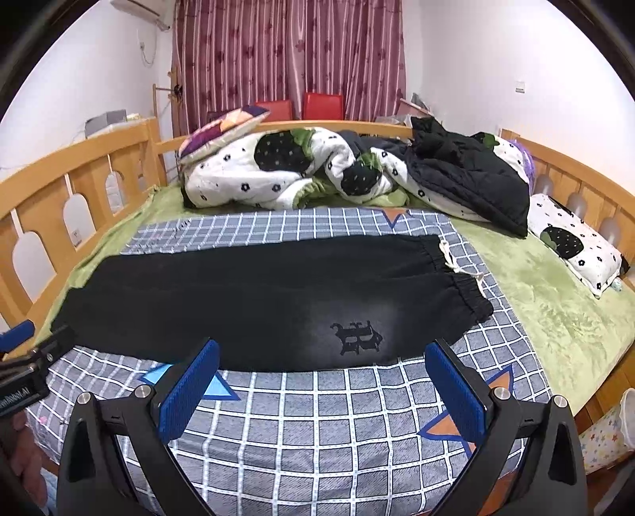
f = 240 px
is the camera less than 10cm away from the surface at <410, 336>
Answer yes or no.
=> No.
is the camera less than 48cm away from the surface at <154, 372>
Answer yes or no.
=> Yes.
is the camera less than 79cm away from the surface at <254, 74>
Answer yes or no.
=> No.
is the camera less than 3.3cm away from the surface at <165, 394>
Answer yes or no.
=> No.
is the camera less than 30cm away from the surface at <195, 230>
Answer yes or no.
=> No.
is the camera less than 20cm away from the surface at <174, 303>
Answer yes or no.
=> No.
